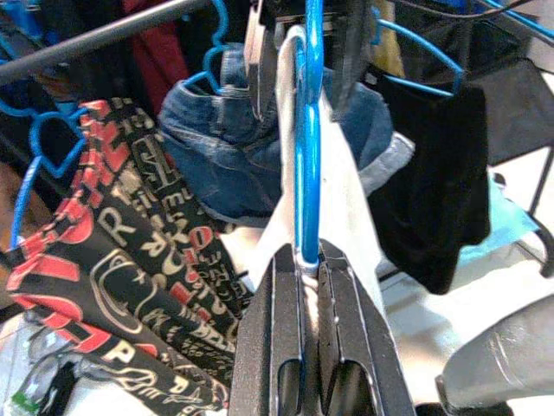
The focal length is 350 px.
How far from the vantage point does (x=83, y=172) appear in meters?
0.413

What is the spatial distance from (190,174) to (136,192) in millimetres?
93

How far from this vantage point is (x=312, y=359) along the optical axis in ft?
0.256

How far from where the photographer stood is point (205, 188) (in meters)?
0.578

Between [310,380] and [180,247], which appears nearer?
[310,380]

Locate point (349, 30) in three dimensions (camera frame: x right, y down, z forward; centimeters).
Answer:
(3.6, -8.9, 17.9)

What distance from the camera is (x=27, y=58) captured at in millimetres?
357

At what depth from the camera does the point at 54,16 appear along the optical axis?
0.386m

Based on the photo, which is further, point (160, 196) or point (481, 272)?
point (481, 272)

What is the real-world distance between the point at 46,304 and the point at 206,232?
32.8 centimetres

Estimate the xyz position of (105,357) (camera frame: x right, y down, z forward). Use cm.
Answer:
(-20.6, 17.8, 41.4)

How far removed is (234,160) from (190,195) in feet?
0.555

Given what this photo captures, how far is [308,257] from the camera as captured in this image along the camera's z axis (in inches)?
3.70

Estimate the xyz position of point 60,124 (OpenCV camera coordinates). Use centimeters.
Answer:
(-26.4, -9.9, 42.2)

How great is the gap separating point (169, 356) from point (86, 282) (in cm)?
17.0

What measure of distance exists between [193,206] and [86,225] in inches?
8.99

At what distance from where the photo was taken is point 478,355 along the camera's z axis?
437 mm

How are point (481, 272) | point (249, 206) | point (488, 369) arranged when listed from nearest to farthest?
point (488, 369)
point (249, 206)
point (481, 272)

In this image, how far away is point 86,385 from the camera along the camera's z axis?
40.28 inches

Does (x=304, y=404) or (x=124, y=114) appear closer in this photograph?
(x=304, y=404)

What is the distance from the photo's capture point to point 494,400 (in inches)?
17.23

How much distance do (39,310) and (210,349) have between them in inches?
13.60

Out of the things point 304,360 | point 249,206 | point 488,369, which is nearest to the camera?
point 304,360
